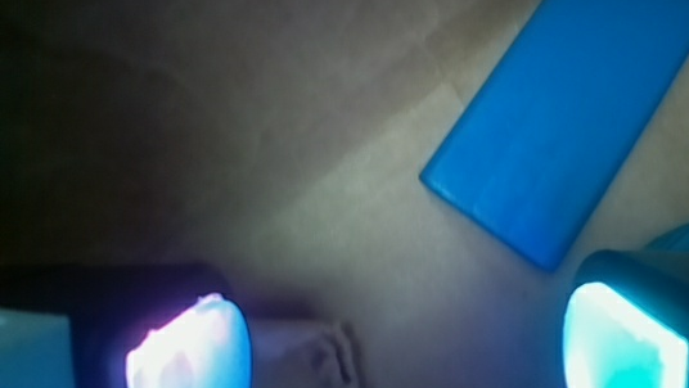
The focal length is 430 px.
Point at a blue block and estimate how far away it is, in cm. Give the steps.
Pixel: (541, 141)
Edge pixels: (504, 56), (635, 140)
Size in the image = √((635 − 504)² + (140 − 56)²) = 156 px
Physical size ≈ 2.9 cm
Distance from the camera = focal length × physical size / size in the image = 430 × 2.9 / 156 = 8.0 cm
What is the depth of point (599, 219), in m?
0.086
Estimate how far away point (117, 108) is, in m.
0.074
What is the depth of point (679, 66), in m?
0.078
